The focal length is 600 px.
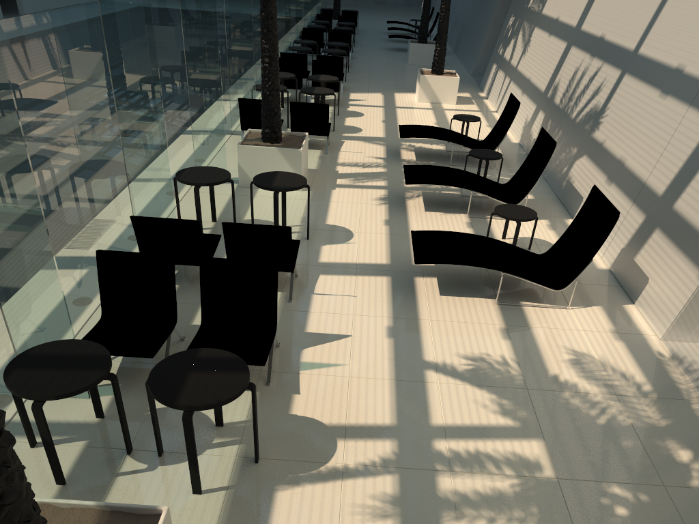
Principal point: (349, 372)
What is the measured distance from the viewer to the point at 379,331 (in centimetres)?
615

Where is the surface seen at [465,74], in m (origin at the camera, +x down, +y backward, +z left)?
(-9.66, -19.28, -3.77)

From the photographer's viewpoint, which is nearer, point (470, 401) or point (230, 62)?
point (470, 401)

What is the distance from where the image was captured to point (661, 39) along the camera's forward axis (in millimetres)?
7835

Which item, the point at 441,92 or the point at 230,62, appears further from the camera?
the point at 441,92

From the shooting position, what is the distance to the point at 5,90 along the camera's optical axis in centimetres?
361

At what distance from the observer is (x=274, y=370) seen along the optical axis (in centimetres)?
550

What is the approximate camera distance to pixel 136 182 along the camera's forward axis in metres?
6.79

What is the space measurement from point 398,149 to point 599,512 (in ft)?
30.2

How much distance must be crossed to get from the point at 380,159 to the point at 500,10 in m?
10.7

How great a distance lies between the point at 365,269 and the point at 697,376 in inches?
148

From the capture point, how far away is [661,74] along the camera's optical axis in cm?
764

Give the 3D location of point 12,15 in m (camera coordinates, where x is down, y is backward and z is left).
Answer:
(-15.03, -25.02, 14.16)

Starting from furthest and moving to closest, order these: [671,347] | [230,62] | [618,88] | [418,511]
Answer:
[230,62], [618,88], [671,347], [418,511]

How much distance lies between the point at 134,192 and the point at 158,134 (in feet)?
2.49

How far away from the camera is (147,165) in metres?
6.68

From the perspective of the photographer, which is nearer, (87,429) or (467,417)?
(87,429)

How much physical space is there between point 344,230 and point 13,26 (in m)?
4.58

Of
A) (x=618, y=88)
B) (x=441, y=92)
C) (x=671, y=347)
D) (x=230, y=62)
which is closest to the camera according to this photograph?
(x=671, y=347)

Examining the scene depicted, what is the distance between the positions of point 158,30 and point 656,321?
690 centimetres

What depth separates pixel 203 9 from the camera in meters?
8.23

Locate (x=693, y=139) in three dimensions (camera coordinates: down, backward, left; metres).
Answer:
(-2.59, -6.61, -3.82)

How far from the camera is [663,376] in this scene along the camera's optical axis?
576 cm
